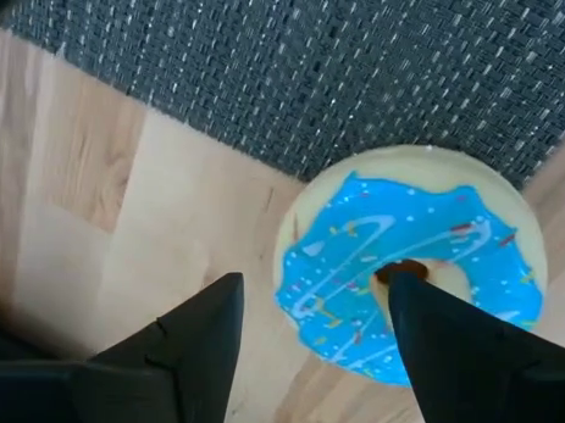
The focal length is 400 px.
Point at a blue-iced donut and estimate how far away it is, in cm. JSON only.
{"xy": [409, 201], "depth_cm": 10.5}
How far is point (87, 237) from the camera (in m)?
0.186
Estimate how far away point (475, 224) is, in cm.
10.3
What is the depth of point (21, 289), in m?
0.219
